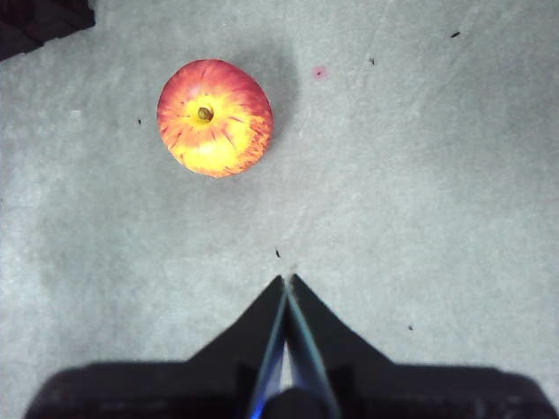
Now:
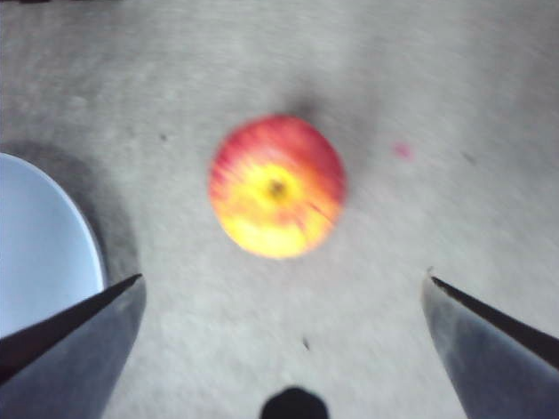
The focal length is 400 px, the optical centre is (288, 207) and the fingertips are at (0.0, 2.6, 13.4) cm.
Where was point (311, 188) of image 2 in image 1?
[230, 105]
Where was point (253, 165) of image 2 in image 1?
[183, 100]
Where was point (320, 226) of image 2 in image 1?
[244, 134]
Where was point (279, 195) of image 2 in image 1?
[208, 118]
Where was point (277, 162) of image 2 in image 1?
[200, 92]
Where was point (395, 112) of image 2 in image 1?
[308, 43]
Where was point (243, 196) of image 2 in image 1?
[180, 125]
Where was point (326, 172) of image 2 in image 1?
[241, 91]
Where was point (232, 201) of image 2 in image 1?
[173, 131]
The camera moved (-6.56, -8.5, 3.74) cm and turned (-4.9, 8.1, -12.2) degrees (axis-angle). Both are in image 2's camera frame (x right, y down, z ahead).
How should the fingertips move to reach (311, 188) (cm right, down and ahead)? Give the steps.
Match in image 1: (230, 105)
Lens distortion: small
Corrected for the turn = (230, 105) rotated by (4.9, -8.1, 12.2) degrees = (197, 48)
Shift in y = 48 - 188 = -140 px
Pixels from centre = 48 - 207 = -159 px
Depth = (focal length * move down - pixels from centre * move ahead) / shift = (400 * (-8.5) - (-159) * 3.74) / (-140) = (-3400 - (-594.66)) / (-140) = -2805.34 / (-140) = 20.0 cm
Right of the camera = (x - centre x) * depth / focal length = (311 - 288) * 20.0 / 400 = 1.1 cm
Down from the camera = (y - centre y) * depth / focal length = (188 - 207) * 20.0 / 400 = -0.9 cm
Offset = (right, down, depth) - fingertips = (1.1, -0.9, 20.0) - (0.0, 2.6, 13.4) = (1.1, -3.5, 6.6) cm
Would the fingertips close on that exact spot? no
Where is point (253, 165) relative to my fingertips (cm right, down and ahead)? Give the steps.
Match in image 1: (183, 100)
Lens distortion: small
Corrected for the turn = (183, 100) rotated by (4.9, -8.1, 12.2) degrees = (147, 29)
Shift in y = 29 - 165 = -136 px
Pixels from centre = 29 - 207 = -178 px
Depth = (focal length * move down - pixels from centre * move ahead) / shift = (400 * (-8.5) - (-178) * 3.74) / (-136) = (-3400 - (-665.72)) / (-136) = -2734.28 / (-136) = 20.1 cm
Right of the camera = (x - centre x) * depth / focal length = (253 - 288) * 20.1 / 400 = -1.8 cm
Down from the camera = (y - centre y) * depth / focal length = (165 - 207) * 20.1 / 400 = -2.1 cm
Offset = (right, down, depth) - fingertips = (-1.8, -2.1, 20.1) - (0.0, 2.6, 13.4) = (-1.8, -4.7, 6.7) cm
Would the fingertips close on that exact spot? no
